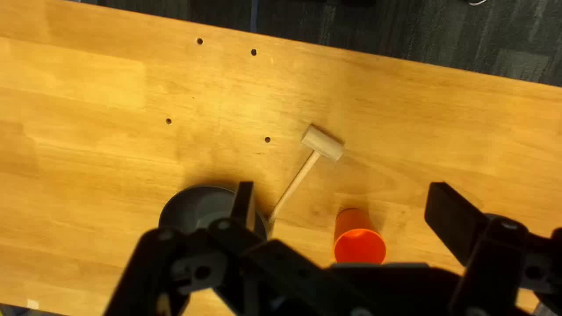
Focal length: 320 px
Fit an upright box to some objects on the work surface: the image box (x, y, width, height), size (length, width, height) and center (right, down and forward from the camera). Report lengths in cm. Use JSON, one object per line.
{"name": "wooden mallet", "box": [269, 125, 75, 99], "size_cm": [16.9, 6.1, 2.9], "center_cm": [2.9, 3.3, 50.9]}

